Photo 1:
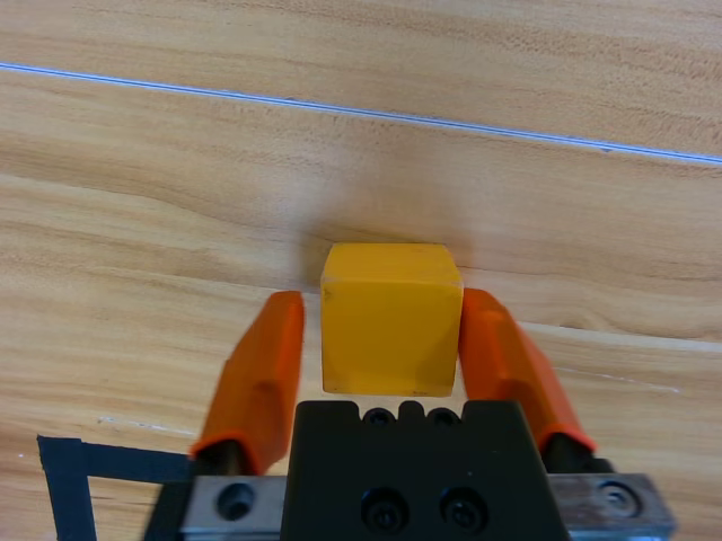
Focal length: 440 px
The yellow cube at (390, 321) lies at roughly 13 cm from the camera.
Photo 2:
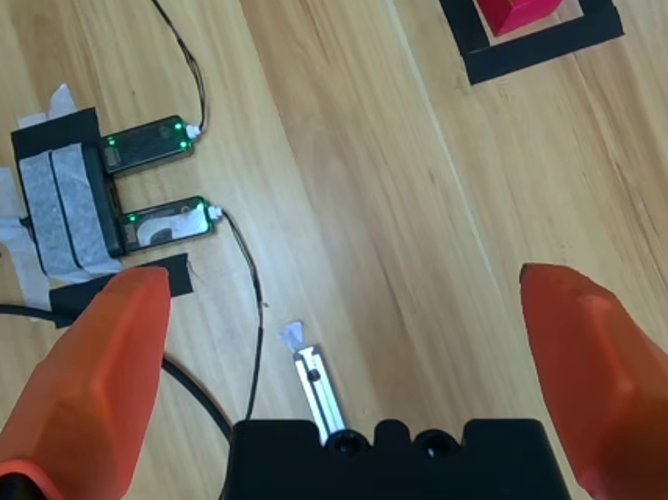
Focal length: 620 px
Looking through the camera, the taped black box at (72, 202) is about 36 cm away.
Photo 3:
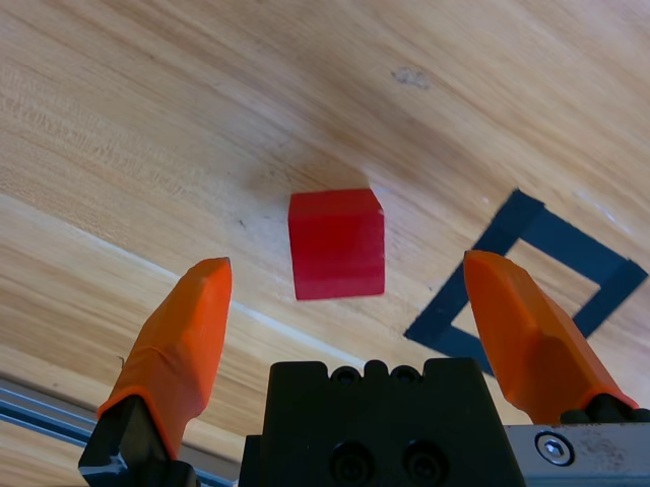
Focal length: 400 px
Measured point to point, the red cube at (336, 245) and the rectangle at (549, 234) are 13 cm apart.
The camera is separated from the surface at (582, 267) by 22 cm.
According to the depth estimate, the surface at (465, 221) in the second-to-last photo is 38 cm from the camera.
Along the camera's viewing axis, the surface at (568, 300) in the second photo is 12 cm out.
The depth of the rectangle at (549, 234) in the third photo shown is 21 cm.
